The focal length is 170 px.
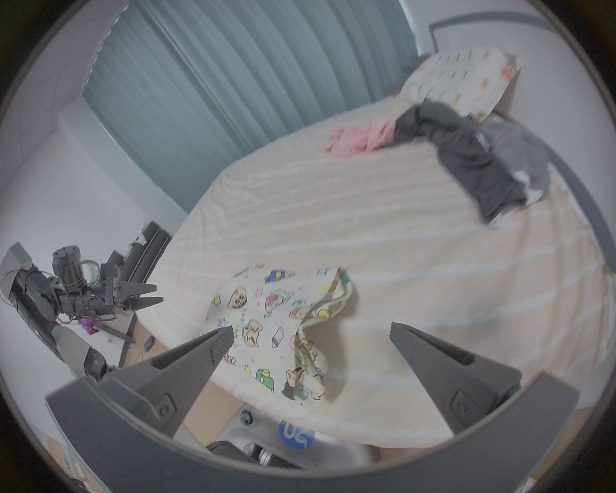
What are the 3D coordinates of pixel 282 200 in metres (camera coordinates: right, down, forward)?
(-0.084, -0.156, 0.545)

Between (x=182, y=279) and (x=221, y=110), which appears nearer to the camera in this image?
(x=182, y=279)

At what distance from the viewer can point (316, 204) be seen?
17.63 inches

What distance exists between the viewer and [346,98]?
41.13 inches

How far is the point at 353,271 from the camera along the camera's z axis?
289mm

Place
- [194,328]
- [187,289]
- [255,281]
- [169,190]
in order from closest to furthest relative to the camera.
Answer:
[255,281]
[194,328]
[187,289]
[169,190]

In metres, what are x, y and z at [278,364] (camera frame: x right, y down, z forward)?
(-0.040, 0.163, 0.199)

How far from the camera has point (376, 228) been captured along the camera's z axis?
31.7cm

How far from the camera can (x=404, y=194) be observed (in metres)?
0.331

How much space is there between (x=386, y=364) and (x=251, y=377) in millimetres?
236

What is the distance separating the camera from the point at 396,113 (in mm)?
585

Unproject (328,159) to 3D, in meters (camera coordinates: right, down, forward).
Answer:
(0.076, -0.326, 0.577)

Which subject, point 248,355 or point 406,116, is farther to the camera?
point 406,116

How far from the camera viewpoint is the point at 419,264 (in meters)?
0.239

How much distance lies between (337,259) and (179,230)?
1245mm

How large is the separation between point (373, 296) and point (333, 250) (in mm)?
124

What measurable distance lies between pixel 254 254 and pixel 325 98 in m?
1.405

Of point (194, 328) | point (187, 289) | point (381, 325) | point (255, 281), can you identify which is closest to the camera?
point (381, 325)

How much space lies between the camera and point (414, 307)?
209mm

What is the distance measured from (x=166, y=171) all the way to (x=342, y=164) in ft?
7.926

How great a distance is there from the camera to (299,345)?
187 millimetres

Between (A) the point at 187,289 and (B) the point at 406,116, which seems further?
(A) the point at 187,289

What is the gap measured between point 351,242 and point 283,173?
51.1 cm
